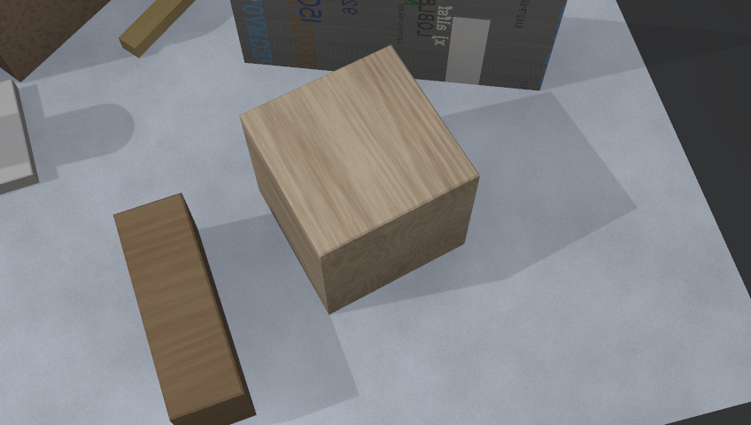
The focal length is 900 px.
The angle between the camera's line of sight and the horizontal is 65 deg.
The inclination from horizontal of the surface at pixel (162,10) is 0 deg.
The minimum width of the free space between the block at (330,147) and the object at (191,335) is 0.030m.
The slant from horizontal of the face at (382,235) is 90 deg.
